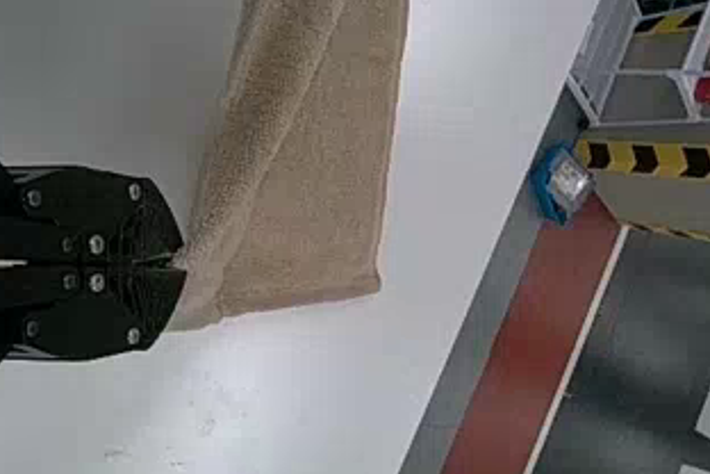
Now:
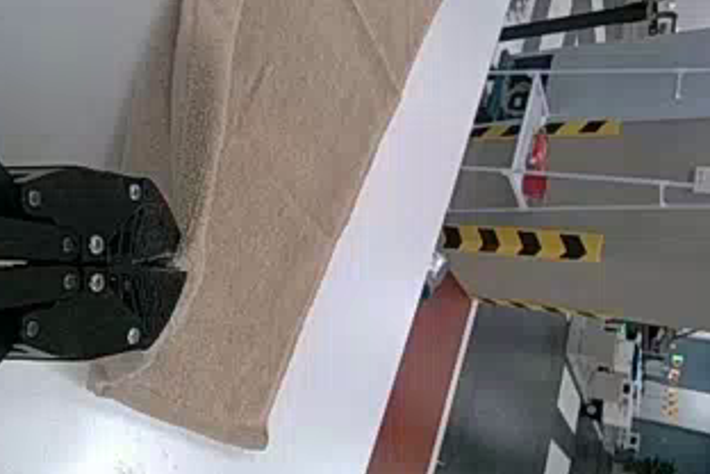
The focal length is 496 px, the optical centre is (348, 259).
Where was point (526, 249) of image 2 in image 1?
[693, 170]
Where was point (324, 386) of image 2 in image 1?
[365, 330]
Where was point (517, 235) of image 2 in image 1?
[682, 153]
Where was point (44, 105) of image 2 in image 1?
[16, 57]
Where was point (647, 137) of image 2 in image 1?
out of view
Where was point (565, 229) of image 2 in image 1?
out of view
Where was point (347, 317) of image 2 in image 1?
[394, 260]
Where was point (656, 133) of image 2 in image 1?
out of view
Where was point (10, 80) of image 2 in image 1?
out of view
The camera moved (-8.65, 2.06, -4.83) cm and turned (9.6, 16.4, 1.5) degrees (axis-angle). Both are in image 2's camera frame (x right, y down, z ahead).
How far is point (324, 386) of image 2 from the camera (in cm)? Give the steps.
Match in image 1: (365, 330)
Lens distortion: small
Corrected for the turn = (365, 330) rotated by (-9.6, -16.4, -1.5) degrees = (221, 424)
Parallax in x = 221 - 324 = -103 px
Pixels from centre = 221 - 348 = -127 px
Depth = (focal length * move right - pixels from centre * move ahead) / parallax = (496 * (-8.65) - (-127) * (-4.83)) / (-103) = (-4290.4 - 613.41) / (-103) = -4903.81 / (-103) = 47.6 cm
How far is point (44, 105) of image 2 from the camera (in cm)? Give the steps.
Match in image 1: (16, 57)
Lens distortion: small
Corrected for the turn = (16, 57) rotated by (-9.6, -16.4, -1.5) degrees = (-220, 119)
Parallax in x = -220 - 44 = -264 px
Pixels from centre = -220 - 348 = -568 px
Depth = (focal length * move right - pixels from centre * move ahead) / parallax = (496 * (-8.65) - (-568) * (-4.83)) / (-264) = (-4290.4 - 2743.44) / (-264) = -7033.84 / (-264) = 26.6 cm
